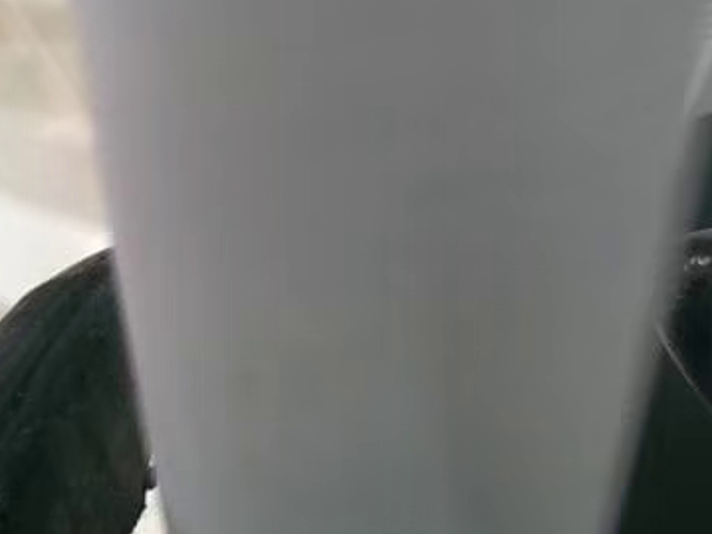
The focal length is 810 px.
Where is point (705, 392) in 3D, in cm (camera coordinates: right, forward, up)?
(3.6, 8.4, -1.3)

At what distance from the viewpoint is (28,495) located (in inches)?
2.41

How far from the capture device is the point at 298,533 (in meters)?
0.064

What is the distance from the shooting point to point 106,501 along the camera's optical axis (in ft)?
0.227

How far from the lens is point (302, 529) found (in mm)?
64

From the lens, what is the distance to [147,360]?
69 mm

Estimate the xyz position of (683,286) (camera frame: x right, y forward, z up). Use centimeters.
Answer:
(3.4, 8.4, -0.2)

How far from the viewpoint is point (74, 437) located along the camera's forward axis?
2.58 inches

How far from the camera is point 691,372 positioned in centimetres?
8.6

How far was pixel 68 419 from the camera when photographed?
6.5cm

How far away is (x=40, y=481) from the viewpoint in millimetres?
62

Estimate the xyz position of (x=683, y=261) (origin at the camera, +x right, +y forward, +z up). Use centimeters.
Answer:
(3.4, 8.4, 0.1)

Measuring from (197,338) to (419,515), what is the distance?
21 mm
